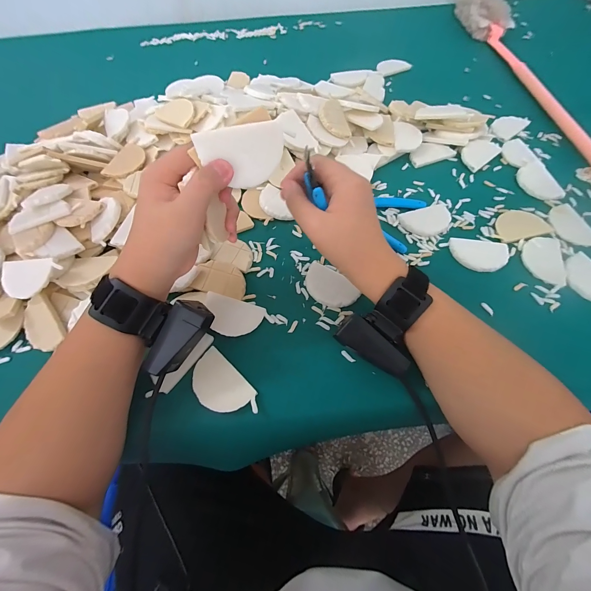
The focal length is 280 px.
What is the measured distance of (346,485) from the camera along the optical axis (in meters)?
0.728

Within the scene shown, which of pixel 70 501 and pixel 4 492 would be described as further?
pixel 70 501

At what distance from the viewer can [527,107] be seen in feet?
1.574

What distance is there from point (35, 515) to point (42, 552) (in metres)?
0.025

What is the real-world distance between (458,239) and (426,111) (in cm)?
22.8

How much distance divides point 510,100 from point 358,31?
0.394m

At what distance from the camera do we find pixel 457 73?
0.550m

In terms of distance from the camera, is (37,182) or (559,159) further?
(559,159)

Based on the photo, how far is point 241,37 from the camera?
2.105ft

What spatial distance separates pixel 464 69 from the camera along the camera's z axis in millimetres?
551

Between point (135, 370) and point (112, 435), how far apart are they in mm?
55

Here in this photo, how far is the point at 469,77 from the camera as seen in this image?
0.539 metres

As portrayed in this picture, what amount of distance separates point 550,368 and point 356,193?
0.916 feet

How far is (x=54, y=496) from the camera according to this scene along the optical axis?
0.210 metres

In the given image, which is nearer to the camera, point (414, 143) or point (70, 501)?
point (70, 501)

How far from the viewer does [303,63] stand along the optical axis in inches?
23.64

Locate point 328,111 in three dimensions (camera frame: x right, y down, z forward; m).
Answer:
(0.051, -0.282, 0.424)

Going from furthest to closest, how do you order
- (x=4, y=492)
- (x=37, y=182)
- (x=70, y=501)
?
(x=37, y=182) → (x=70, y=501) → (x=4, y=492)

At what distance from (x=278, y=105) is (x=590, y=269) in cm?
46.1

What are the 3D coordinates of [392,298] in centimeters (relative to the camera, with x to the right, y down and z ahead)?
(8.6, 0.2, 24.5)

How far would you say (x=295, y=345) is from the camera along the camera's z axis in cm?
29.8

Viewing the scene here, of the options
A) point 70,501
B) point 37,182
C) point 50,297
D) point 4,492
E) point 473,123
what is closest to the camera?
point 4,492

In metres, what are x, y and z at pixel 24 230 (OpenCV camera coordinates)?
(-0.321, -0.078, 0.328)
